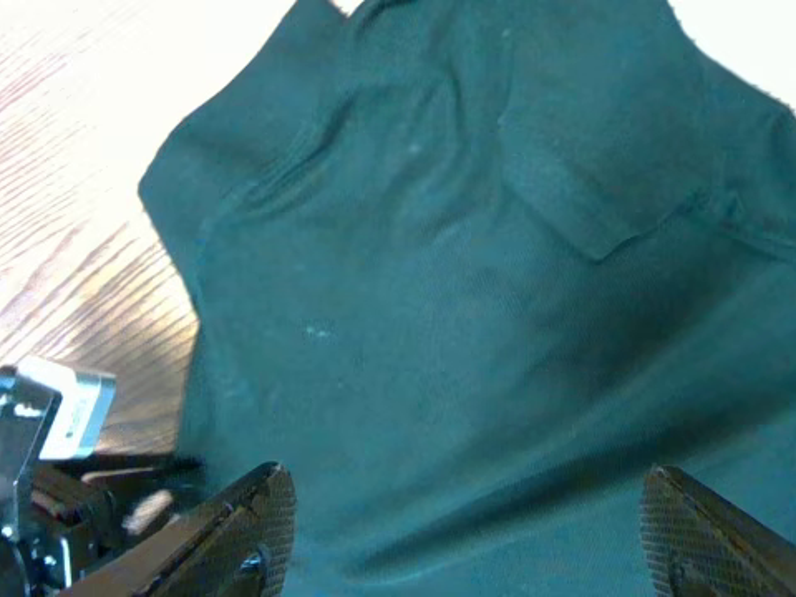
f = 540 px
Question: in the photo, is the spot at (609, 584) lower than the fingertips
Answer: Yes.

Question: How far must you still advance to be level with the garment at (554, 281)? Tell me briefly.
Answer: Approx. 182 mm.

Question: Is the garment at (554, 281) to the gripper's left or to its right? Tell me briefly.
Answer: Right.

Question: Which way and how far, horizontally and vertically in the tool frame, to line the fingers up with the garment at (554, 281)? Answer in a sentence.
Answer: You'd move 44 mm to the right and 36 mm down.

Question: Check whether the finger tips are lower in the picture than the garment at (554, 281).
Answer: Yes.

